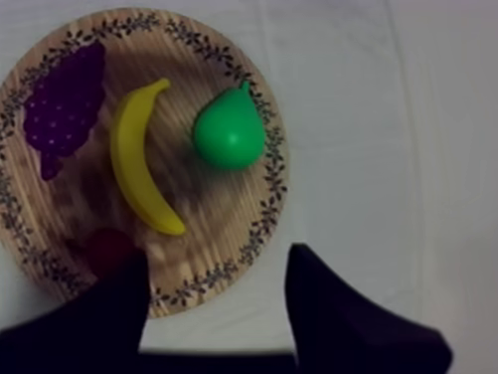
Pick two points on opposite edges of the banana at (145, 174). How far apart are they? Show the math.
Actual size ≈ 12.6 cm
Edge pixels: (136, 89), (152, 229)
Apparent size = √((152 - 136)² + (229 - 89)²) = 141 px
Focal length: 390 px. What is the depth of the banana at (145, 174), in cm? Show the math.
Depth = focal length · actual size / apparent size = 390 · 12.6 / 141 = 34.9 cm
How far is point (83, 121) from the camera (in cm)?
30.6
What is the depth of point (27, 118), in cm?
28.8
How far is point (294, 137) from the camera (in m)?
0.413
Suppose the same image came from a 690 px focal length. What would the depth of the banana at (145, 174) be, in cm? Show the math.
Depth = focal length · actual size / apparent size = 690 · 12.6 / 141 = 61.7 cm
